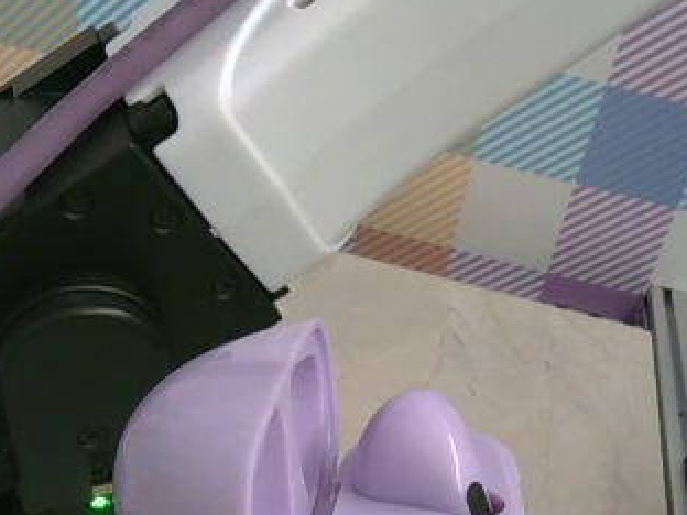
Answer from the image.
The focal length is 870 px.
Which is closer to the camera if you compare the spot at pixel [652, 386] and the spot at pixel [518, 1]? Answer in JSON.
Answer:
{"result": "spot at pixel [518, 1]"}
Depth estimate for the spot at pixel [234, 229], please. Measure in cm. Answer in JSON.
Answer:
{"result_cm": 18.9}
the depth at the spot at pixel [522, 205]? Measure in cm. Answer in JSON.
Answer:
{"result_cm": 74.1}
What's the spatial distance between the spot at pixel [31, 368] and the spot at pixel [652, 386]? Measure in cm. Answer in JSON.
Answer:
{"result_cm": 53.3}
